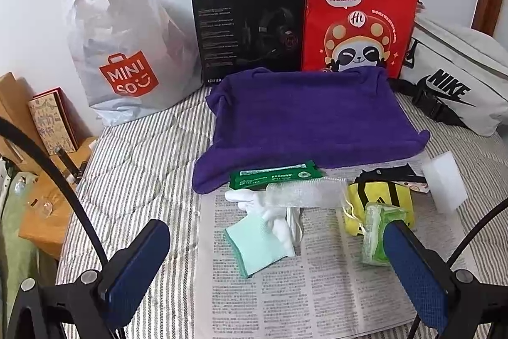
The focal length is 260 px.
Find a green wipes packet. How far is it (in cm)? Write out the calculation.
Pixel: (277, 176)
Edge pixels: (229, 183), (320, 170)
Span in pixels = √((320 - 229)² + (183 - 170)²) = 92 px
Physical span ≈ 12.8 cm
Distance = focal length × physical span / span in pixels = 260 × 12.8 / 92 = 36.2 cm
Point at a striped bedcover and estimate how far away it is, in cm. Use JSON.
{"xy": [136, 176], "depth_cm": 37.6}
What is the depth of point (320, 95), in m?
0.504
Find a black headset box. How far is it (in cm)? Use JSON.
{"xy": [248, 22], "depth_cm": 43.7}
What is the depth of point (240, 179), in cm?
35.5
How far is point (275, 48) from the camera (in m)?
0.482
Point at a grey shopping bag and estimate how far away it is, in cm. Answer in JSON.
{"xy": [127, 47], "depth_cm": 32.7}
